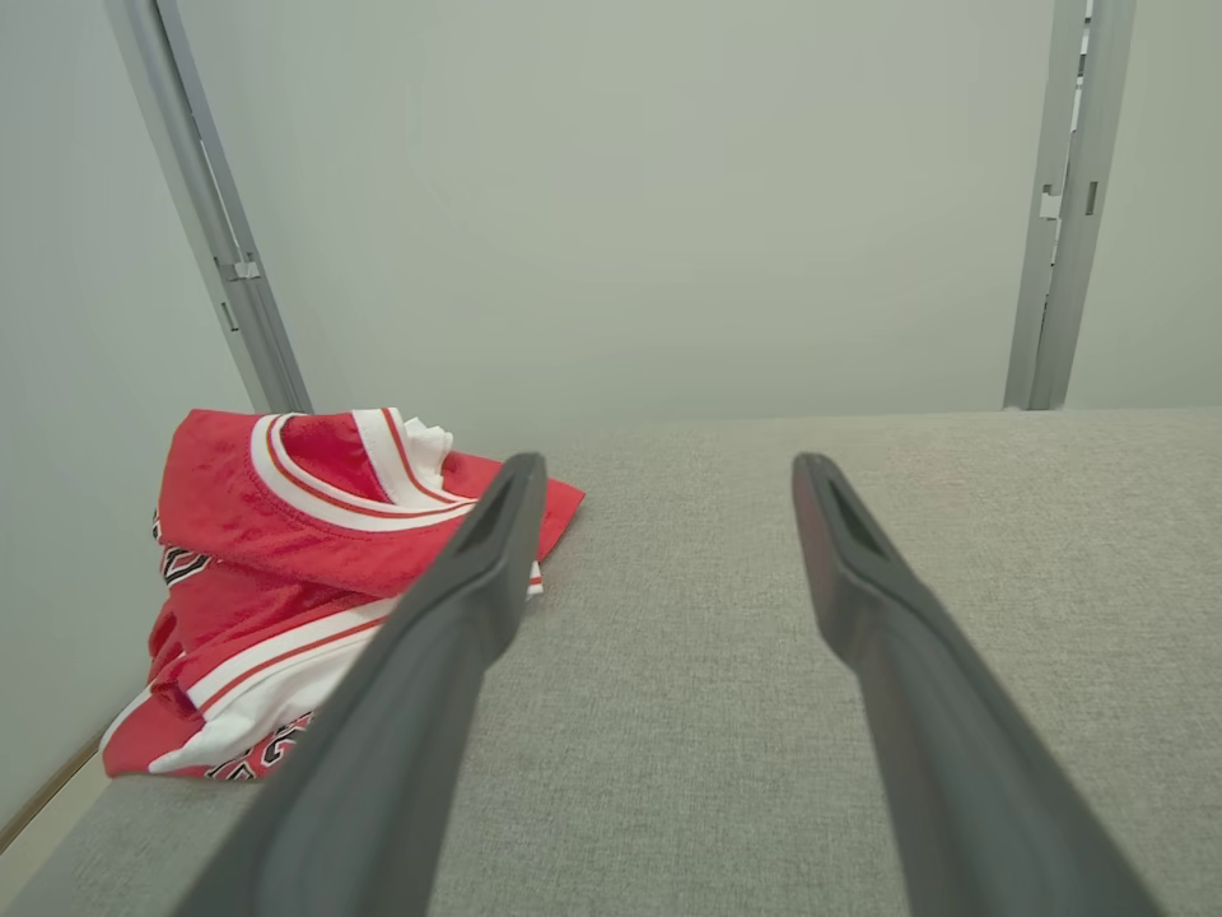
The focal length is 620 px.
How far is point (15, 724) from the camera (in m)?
0.487
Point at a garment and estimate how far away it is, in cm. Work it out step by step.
Location: (311, 511)
Endpoints: (261, 773), (344, 413)
Apparent span = sqrt((344 - 261)^2 + (773 - 413)^2) = 369 px
True span ≈ 16.6 cm
Distance from the camera = focal length * true span / apparent span = 620 * 16.6 / 369 = 27.9 cm
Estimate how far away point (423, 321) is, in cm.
83.2
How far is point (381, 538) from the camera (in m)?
0.302
